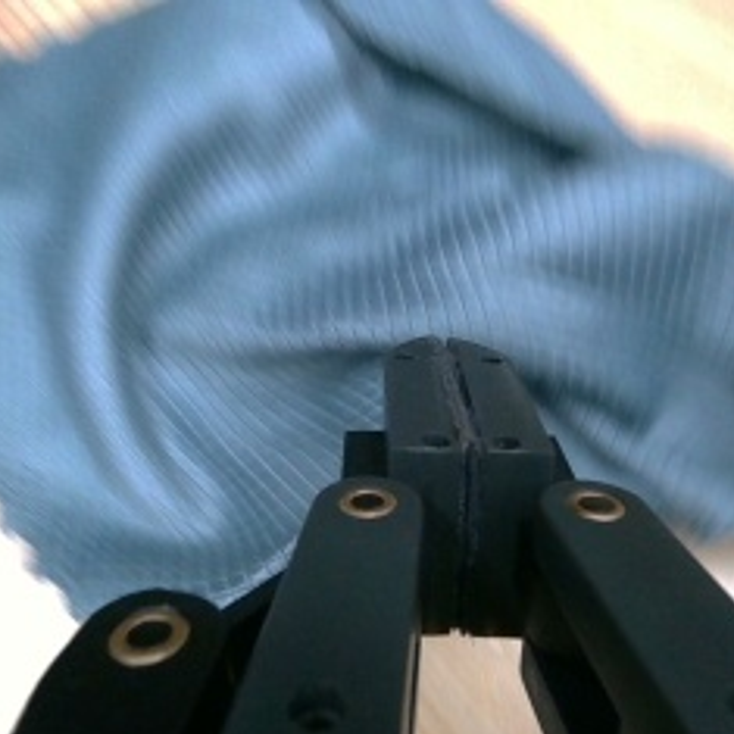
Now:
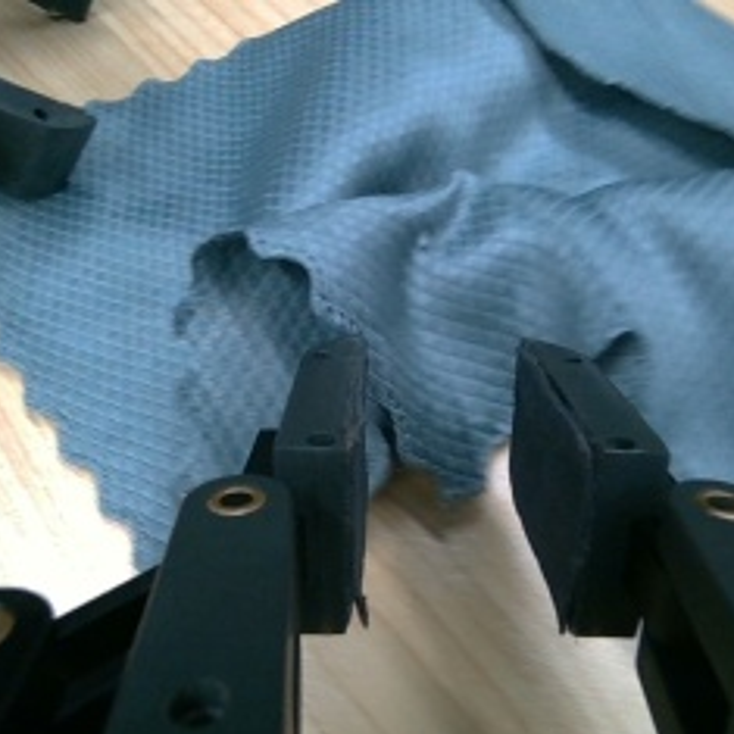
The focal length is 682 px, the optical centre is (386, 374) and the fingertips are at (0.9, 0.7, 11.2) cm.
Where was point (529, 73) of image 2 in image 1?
[335, 64]
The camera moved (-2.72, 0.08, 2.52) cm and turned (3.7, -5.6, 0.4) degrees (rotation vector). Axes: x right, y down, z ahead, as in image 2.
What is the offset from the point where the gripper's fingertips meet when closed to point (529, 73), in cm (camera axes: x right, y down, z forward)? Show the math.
In image 1: (335, 64)
Lens distortion: small
Without the rotation = (335, 64) rotated by (-3.7, 5.6, -0.4) degrees = (400, 117)
Disparity in x = 400 - 529 = -129 px
Pixels from centre = 400 - 386 = 14 px
Depth = (focal length * move right - pixels from centre * move ahead) / disparity = (682 * (-2.72) - 14 * 2.52) / (-129) = (-1855.04 - 35.28) / (-129) = -1890.32 / (-129) = 14.7 cm
Right of the camera = (x - centre x) * depth / focal length = (529 - 386) * 14.7 / 682 = 3.1 cm
Down from the camera = (y - centre y) * depth / focal length = (73 - 374) * 14.7 / 682 = -6.5 cm
From the fingertips = (right, down, depth) - fingertips = (3.1, -6.5, 14.7) - (0.9, 0.7, 11.2) = (2.2, -7.2, 3.5) cm
Would the fingertips close on that exact spot? no
